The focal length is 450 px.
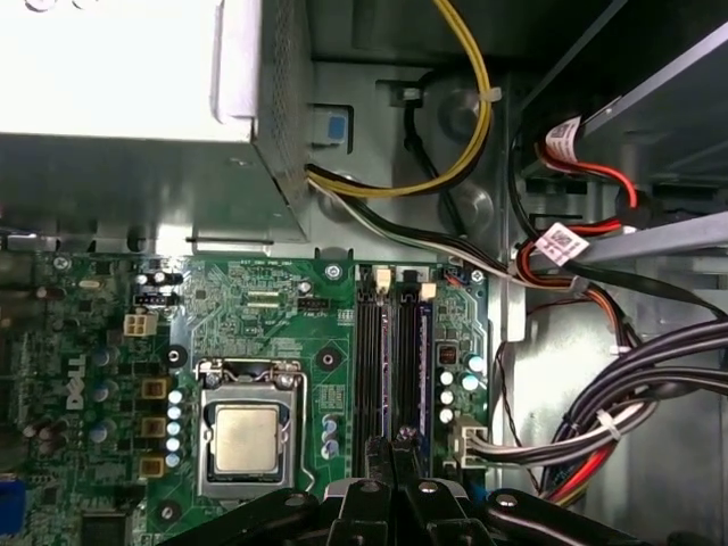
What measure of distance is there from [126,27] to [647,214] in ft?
0.524

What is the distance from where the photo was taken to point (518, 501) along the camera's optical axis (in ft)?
0.351

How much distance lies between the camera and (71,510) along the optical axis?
0.212 metres

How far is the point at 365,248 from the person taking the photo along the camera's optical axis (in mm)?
236

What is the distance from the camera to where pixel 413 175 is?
0.239 meters

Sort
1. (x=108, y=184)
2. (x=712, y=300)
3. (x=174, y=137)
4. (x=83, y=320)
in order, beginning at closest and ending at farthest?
(x=174, y=137) → (x=108, y=184) → (x=712, y=300) → (x=83, y=320)

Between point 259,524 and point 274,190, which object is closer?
point 259,524

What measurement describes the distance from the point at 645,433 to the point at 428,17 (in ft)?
0.800

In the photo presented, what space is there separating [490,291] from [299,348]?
0.102 m

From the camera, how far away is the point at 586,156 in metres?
0.194

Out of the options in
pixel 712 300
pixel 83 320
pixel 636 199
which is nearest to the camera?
pixel 636 199

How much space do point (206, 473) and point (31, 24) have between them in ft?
0.621

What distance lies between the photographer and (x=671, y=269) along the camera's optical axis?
0.189 meters

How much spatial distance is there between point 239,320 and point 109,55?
152mm

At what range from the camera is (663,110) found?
149mm

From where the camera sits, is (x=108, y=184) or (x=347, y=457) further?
(x=347, y=457)

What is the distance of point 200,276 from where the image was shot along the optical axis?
0.726 ft

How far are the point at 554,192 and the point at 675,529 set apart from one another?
19.7cm

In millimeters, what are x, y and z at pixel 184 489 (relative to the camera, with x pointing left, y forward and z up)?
(85, 215, -101)

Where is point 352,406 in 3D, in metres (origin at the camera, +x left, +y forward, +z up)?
(0.005, 0.219, -0.062)

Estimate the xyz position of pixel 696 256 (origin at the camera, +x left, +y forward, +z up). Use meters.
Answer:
(-0.143, 0.190, 0.010)

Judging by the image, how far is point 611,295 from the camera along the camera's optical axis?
0.677ft

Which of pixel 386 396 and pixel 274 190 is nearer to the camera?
pixel 274 190
